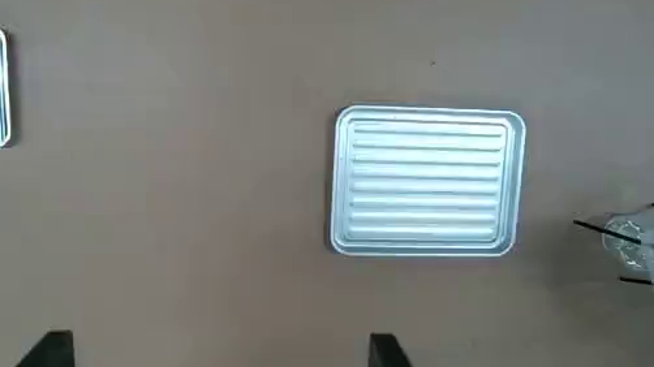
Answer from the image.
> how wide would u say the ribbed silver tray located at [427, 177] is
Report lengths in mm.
259 mm
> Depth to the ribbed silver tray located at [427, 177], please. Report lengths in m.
0.678 m
